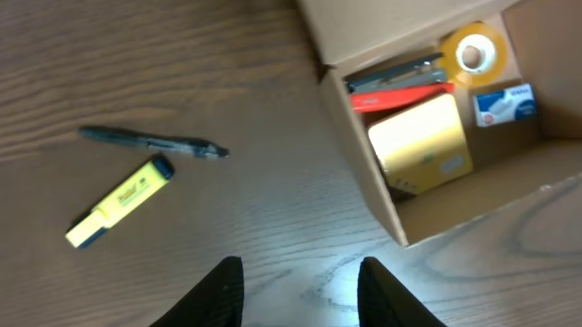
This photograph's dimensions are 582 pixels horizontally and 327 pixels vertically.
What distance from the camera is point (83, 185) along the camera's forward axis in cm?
32.2

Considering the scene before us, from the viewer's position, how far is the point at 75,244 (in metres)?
0.312

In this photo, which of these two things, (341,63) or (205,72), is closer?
(341,63)

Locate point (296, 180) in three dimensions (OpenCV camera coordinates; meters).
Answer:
(0.005, 0.017, 0.321)

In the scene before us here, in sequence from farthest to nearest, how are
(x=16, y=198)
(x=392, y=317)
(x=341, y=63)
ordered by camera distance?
1. (x=16, y=198)
2. (x=341, y=63)
3. (x=392, y=317)

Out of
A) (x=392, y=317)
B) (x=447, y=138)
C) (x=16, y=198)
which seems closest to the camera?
(x=392, y=317)

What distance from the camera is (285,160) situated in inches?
12.55

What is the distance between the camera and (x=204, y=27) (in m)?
0.306

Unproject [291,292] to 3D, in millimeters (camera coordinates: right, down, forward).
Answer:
(0, 131, 334)

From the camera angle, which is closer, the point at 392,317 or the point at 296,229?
the point at 392,317

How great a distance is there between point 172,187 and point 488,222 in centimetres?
31.8

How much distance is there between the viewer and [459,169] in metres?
0.299

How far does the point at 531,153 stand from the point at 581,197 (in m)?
0.095

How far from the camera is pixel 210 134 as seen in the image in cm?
31.6

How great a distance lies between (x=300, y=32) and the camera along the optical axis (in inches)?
12.04

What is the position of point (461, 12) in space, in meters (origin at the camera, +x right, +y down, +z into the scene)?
(0.112, -0.099, 0.209)

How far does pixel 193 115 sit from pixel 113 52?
0.095 meters

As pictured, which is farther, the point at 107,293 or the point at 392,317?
the point at 107,293

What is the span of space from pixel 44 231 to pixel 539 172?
447 millimetres

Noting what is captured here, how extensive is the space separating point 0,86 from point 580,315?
0.625 meters

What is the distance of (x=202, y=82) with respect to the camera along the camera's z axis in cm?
31.1

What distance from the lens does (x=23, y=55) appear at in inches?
12.16

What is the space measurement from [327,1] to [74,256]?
33.3 centimetres
